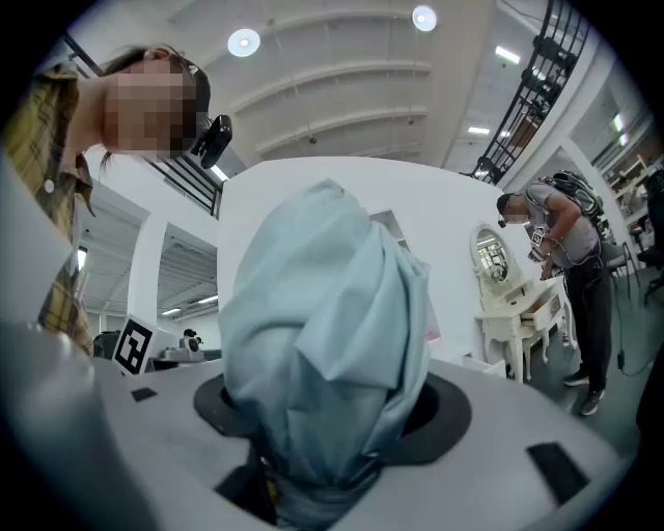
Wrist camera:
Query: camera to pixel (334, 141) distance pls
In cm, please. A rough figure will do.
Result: 375 cm
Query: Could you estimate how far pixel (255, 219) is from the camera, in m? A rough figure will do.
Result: 1.78 m
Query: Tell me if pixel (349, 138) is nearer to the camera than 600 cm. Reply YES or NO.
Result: YES
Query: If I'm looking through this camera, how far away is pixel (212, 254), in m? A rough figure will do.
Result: 1.90 m
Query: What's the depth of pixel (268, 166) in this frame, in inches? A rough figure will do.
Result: 80 in
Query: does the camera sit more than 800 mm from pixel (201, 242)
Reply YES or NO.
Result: YES
